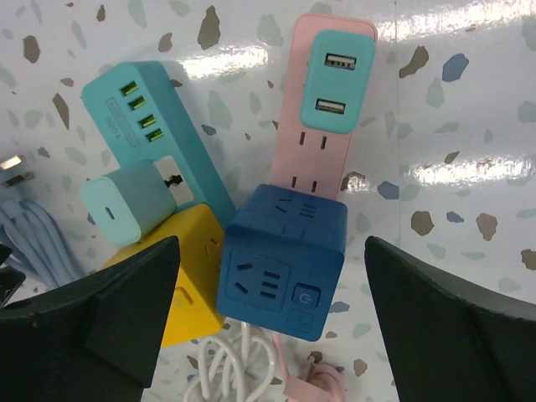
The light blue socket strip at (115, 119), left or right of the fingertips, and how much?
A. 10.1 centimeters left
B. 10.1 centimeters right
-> A
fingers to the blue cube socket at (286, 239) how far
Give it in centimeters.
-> 0.9 centimeters
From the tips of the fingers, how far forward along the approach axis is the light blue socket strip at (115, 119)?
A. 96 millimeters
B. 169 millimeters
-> A
